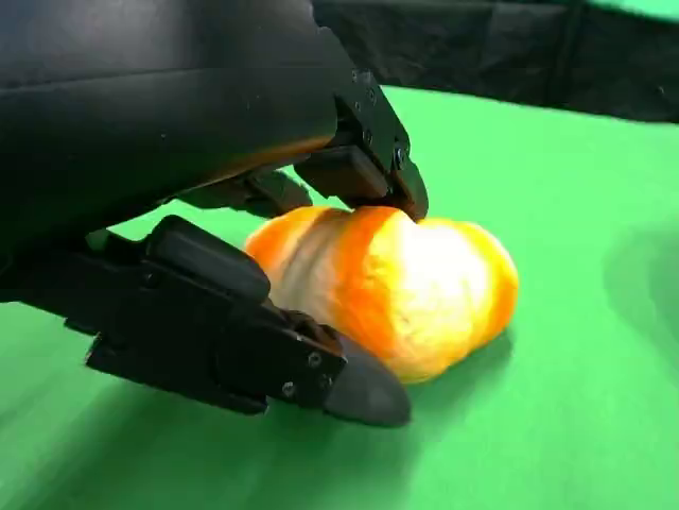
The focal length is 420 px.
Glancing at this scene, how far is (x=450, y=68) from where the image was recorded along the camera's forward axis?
0.83m

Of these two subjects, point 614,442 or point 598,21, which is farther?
point 598,21

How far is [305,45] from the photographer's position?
0.276ft

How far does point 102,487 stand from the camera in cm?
11.6

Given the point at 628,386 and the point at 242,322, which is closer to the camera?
the point at 242,322

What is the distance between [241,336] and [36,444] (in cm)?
9.4

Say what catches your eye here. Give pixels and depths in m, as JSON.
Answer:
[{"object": "bread", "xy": [398, 289], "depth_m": 0.117}]

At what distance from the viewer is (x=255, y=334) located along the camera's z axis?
0.09 m

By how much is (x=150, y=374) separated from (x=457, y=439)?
0.09m

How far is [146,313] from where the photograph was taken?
3.06 inches

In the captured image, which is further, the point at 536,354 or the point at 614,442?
the point at 536,354

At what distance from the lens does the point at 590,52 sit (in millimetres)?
711

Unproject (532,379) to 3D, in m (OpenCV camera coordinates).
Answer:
(0.067, 0.044, 0.149)

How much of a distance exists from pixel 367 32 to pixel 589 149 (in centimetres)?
65.2

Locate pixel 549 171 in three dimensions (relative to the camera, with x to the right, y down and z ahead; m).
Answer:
(0.157, -0.066, 0.321)

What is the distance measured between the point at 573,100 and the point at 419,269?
31.74 inches

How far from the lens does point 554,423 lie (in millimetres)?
133

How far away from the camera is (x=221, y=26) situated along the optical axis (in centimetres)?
6.8
